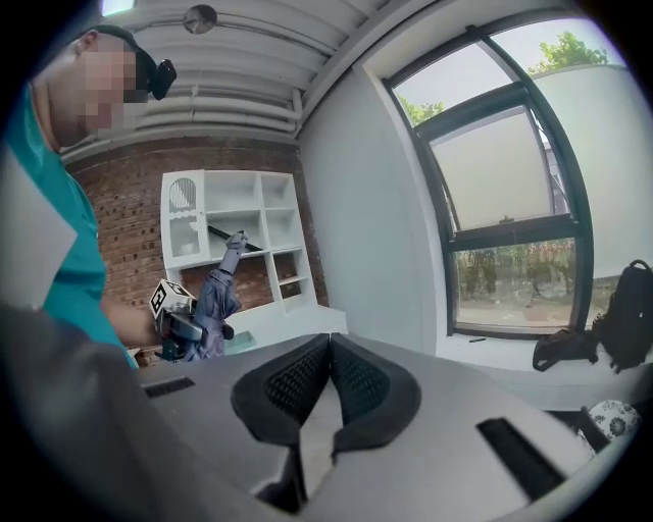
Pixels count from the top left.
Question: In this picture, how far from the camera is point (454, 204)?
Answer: 88.3 centimeters

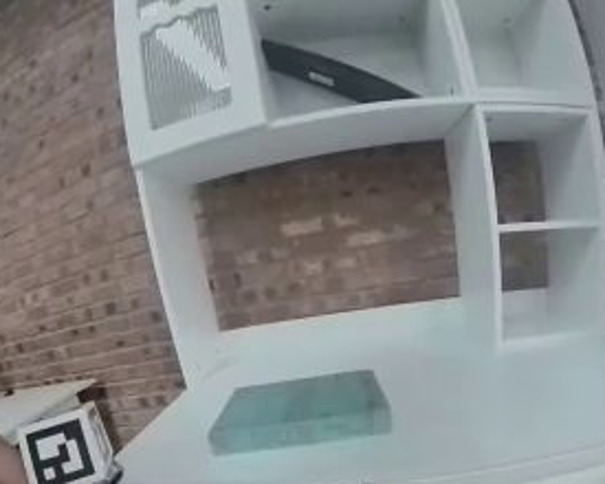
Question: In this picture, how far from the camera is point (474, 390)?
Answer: 46.2 centimeters

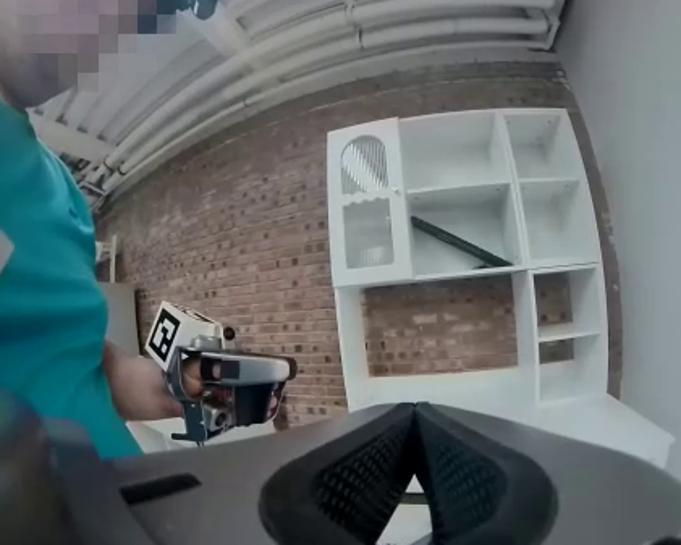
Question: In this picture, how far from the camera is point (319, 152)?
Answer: 138.3 centimeters

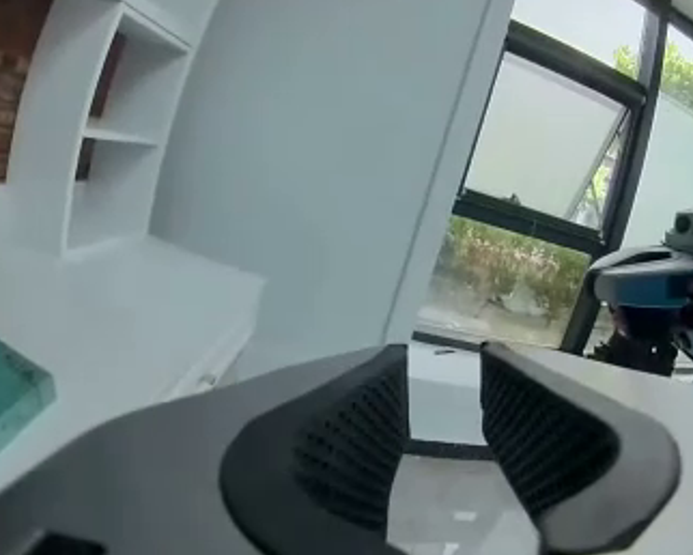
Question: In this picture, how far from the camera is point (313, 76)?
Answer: 96.9 centimeters

